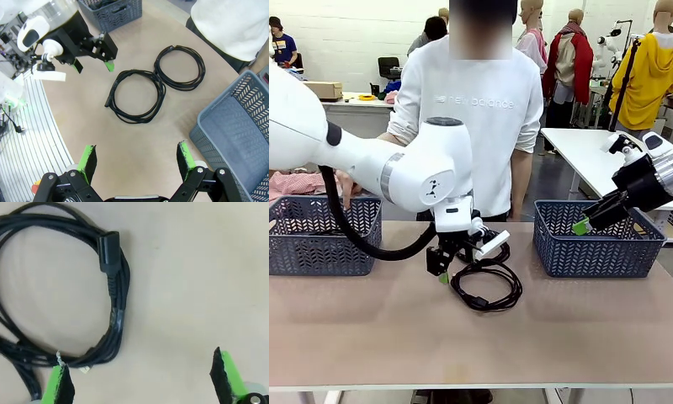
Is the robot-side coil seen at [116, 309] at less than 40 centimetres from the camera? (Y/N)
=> Y
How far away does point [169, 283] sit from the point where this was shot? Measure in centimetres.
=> 23.1 centimetres
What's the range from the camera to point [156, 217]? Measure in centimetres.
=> 20.9 centimetres
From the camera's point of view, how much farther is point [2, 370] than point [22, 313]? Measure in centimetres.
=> 3.9 centimetres
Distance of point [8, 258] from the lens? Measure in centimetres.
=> 23.4 centimetres
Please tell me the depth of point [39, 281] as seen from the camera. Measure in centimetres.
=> 24.1 centimetres
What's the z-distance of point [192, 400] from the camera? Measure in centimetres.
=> 28.4 centimetres
